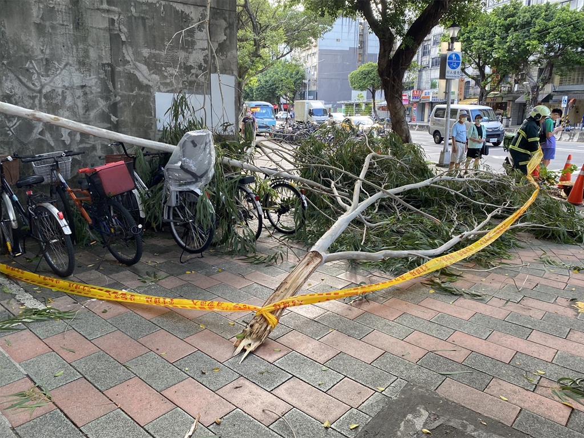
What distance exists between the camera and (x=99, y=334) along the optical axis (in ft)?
10.2

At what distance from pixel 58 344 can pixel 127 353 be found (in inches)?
20.2

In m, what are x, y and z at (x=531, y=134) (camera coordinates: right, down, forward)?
(4.14, -1.47, 7.62)

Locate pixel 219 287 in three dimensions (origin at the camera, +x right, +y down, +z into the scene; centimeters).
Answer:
(-65, 62, 397)

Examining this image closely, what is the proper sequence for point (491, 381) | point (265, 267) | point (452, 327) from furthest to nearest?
point (265, 267)
point (452, 327)
point (491, 381)

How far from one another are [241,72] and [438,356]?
21.5 meters

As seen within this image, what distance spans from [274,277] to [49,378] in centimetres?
211

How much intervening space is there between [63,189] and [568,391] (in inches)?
177

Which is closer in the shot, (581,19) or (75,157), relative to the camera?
(75,157)

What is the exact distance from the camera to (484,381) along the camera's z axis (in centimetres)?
263

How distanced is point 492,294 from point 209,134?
319 centimetres

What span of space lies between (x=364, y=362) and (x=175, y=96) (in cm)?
424

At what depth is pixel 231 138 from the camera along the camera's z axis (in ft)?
19.6

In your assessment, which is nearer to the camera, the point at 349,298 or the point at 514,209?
the point at 349,298

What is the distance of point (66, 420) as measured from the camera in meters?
2.25

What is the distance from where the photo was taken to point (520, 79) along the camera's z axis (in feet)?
119

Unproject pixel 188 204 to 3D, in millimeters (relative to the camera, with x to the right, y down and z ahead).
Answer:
(-1101, -155, 4700)

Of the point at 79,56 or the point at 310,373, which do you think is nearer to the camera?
the point at 310,373

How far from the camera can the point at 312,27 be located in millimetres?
27062

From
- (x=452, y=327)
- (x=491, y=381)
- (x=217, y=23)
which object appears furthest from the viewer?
(x=217, y=23)

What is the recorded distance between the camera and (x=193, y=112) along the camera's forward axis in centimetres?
562

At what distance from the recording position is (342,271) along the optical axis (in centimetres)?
444

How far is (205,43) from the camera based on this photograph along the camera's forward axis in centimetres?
594
